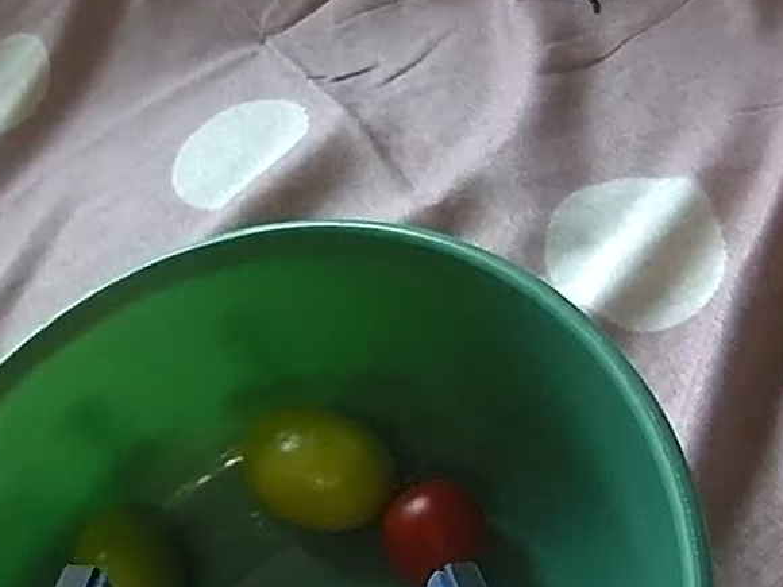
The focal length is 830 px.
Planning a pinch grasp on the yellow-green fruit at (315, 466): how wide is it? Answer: 42mm
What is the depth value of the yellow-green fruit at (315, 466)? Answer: 223mm
